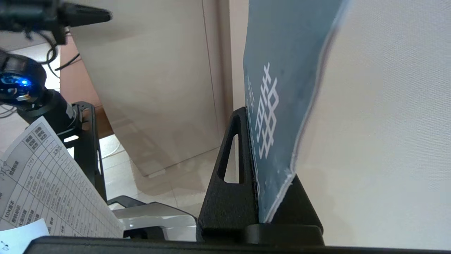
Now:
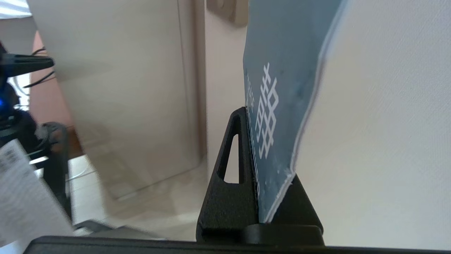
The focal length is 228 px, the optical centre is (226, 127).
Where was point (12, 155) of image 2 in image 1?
[41, 132]
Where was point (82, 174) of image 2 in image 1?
[114, 153]
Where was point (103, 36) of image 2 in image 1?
[123, 9]
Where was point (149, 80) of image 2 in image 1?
[173, 55]
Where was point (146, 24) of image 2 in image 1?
out of view
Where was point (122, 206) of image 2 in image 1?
[153, 183]
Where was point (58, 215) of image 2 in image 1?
[92, 190]
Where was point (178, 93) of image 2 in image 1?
[202, 69]
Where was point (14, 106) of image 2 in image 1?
[44, 86]
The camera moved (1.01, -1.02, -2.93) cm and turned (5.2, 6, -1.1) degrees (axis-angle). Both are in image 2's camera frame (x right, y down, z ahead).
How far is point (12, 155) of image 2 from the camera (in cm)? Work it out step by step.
Match in image 1: (41, 132)
Lens distortion: small
Corrected for the turn = (41, 132) rotated by (-5.2, -6, 1.1) degrees = (-4, 150)
Disparity in x = -4 - 12 = -16 px
Pixels from centre = -4 - 226 = -230 px
Depth = (focal length * move right - pixels from centre * move ahead) / disparity = (228 * 1.01 - (-230) * (-2.93)) / (-16) = (230.28 - 673.9) / (-16) = -443.62 / (-16) = 27.7 cm
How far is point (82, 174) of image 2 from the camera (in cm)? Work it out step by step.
Match in image 1: (114, 153)
Lens distortion: small
Corrected for the turn = (114, 153) rotated by (-5.2, -6, 1.1) degrees = (80, 174)
Disparity in x = 80 - 82 = -2 px, too small to triangulate
Estimated depth ~ 113.9 cm
